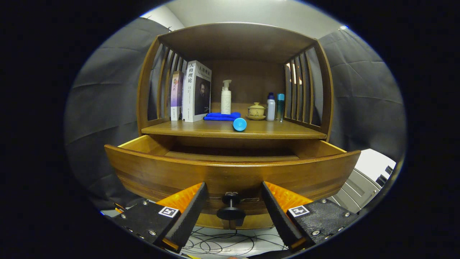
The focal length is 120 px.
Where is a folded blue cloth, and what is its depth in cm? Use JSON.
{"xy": [220, 116], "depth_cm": 45.6}
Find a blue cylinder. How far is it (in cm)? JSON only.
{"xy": [239, 124], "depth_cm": 27.2}
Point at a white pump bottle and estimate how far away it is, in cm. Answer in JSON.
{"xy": [225, 98], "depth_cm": 48.4}
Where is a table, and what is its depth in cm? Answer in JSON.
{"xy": [280, 132], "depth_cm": 28.3}
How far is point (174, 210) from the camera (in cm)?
6.4
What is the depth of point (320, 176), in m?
0.139
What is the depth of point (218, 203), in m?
0.146
